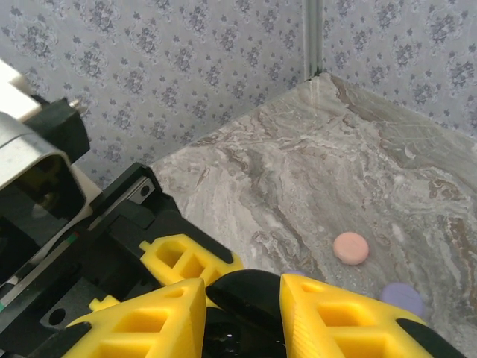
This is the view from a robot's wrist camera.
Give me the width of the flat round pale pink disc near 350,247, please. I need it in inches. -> 1.9 inches
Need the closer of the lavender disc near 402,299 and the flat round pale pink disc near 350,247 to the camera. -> Looks like the lavender disc.
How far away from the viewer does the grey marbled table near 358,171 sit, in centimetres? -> About 53.9 centimetres.
